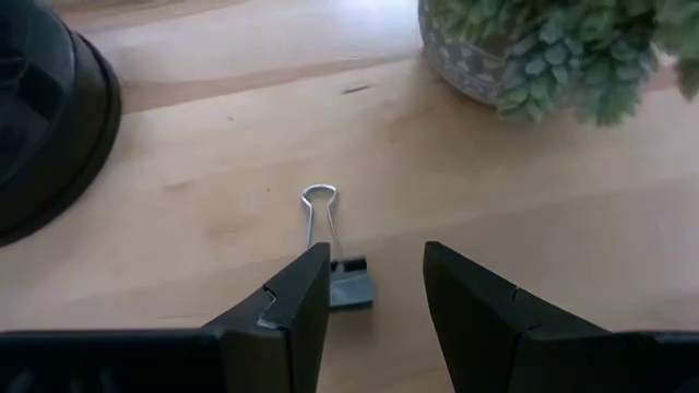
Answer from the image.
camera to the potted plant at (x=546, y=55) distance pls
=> 9.8 cm
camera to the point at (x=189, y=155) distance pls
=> 16.5 cm
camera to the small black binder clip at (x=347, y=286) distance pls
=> 13.7 cm
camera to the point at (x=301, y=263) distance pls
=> 8.9 cm
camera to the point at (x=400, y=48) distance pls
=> 18.3 cm
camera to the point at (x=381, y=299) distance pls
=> 14.1 cm
